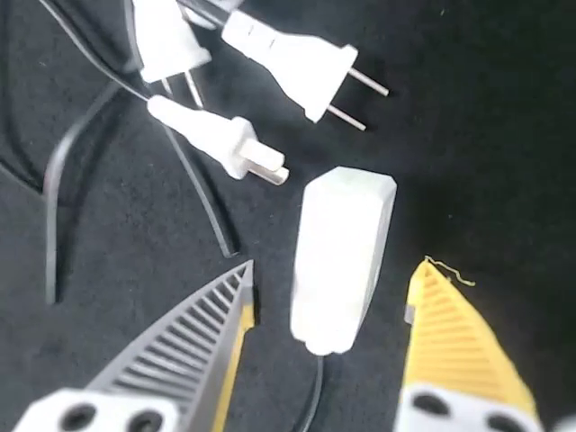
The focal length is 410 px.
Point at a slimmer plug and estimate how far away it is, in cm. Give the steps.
Location: (217, 139)
Edges: (206, 154), (235, 117)
Apparent span = √((235 - 206)² + (154 - 117)²) = 47 px
Real span ≈ 1.6 cm
Distance = focal length × real span / apparent span = 410 × 1.6 / 47 = 14.0 cm
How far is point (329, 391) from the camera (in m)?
0.147
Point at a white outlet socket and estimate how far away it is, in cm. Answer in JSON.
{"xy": [342, 256], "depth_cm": 11.0}
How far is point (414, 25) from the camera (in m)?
0.128
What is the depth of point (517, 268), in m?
0.126
